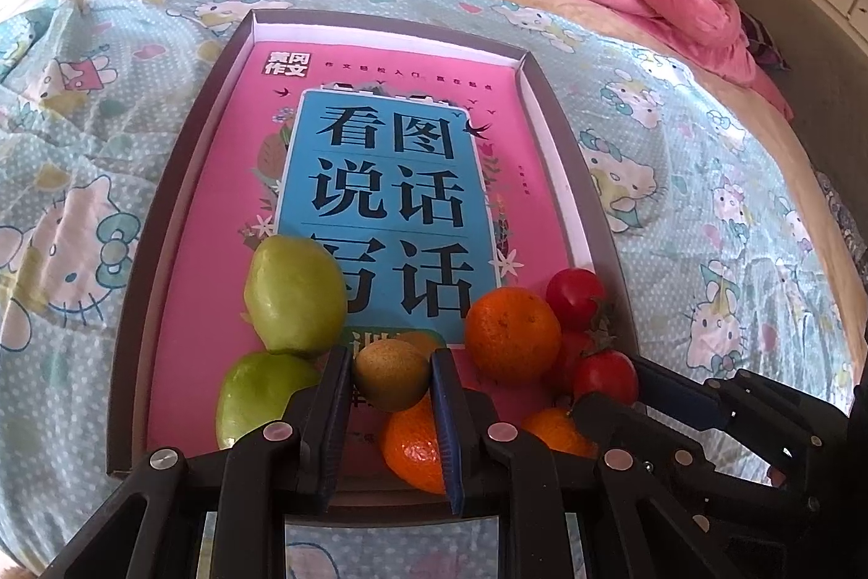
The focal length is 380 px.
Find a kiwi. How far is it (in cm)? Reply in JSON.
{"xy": [391, 374], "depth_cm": 10.9}
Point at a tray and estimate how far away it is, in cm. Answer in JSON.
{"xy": [179, 184], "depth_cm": 16.3}
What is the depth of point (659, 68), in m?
0.423
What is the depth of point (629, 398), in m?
0.124
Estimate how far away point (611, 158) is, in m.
0.278
